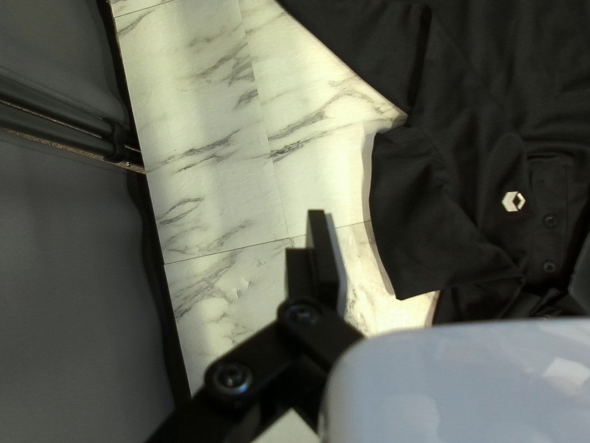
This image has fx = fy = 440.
1. depth of the spot at column 156, row 307
(Unit: m)
approximately 0.528 m
2. Depth to the spot at column 476, row 233, please. (Unit: m)
approximately 0.460 m
3. what depth is the sleeve @ column 431, row 214 at
(Unit: m)
approximately 0.460 m
4. The spot at column 71, row 415 or the spot at column 386, row 395: which one is farther away from the camera?
the spot at column 71, row 415
5. How long would a straight line from the sleeve @ column 431, row 214 to the spot at column 91, row 402 be (m)?
approximately 0.371 m
6. How far is the spot at column 362, row 245 located from the spot at column 156, row 307 (m)?
approximately 0.258 m
7. What's the additional depth of the spot at column 362, row 245 compared with the spot at column 91, row 402 (m)?
approximately 0.121 m
